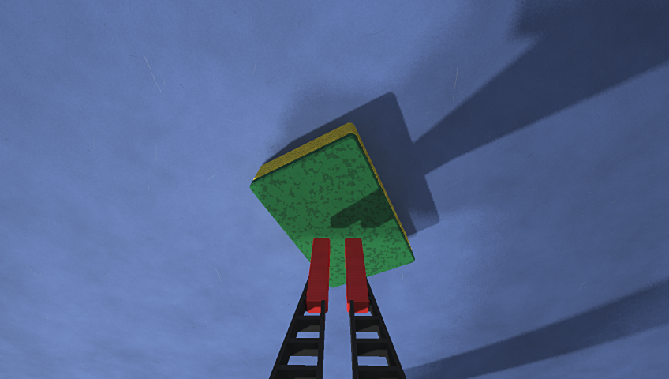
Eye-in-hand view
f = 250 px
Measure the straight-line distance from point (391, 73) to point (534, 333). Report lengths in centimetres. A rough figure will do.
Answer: The distance from point (391, 73) to point (534, 333) is 30 centimeters.
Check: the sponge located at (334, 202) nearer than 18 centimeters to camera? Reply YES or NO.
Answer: YES
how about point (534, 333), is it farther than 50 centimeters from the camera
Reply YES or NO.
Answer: NO
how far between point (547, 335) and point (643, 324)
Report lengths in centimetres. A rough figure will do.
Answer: A straight line from point (547, 335) to point (643, 324) would be 9 centimeters long.
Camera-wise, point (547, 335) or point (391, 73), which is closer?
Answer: Point (547, 335) and point (391, 73) differ in depth, and the closer of them is point (391, 73).
